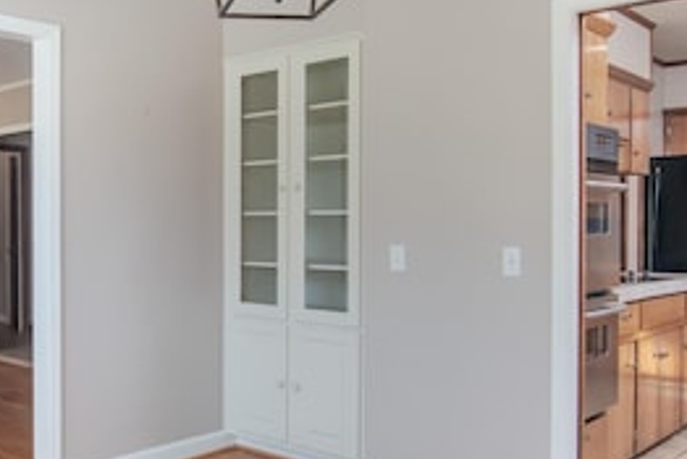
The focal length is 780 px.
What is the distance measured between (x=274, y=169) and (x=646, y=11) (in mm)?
2632

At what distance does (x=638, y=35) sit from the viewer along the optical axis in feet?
18.0

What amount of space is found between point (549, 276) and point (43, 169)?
2238mm

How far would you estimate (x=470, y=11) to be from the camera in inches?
139

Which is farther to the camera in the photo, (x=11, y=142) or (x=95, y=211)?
(x=11, y=142)

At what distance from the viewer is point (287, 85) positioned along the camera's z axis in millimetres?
4195

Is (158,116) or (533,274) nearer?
(533,274)

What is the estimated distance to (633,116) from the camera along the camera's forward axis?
553cm

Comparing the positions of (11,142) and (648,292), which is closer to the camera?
(648,292)

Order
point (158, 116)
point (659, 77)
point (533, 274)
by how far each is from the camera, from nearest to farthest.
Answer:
point (533, 274), point (158, 116), point (659, 77)

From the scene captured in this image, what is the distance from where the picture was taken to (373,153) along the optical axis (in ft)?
12.4

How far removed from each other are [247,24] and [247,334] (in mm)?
1729

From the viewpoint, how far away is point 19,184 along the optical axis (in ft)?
25.9

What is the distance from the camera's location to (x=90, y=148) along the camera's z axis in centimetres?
362

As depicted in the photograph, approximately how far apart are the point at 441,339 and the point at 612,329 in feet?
3.19

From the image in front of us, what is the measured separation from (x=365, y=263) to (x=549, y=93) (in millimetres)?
1098

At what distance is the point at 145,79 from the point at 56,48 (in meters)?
0.57

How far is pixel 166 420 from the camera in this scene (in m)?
4.04

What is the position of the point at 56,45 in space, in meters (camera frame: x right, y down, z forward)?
(-1.35, -0.86, 3.44)

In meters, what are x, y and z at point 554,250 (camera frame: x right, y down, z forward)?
(0.78, 0.08, 3.31)

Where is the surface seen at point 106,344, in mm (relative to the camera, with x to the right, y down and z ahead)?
(-1188, 577, 3709)

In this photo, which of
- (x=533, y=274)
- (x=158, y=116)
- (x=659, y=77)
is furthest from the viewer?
(x=659, y=77)

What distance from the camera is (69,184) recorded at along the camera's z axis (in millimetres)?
3527
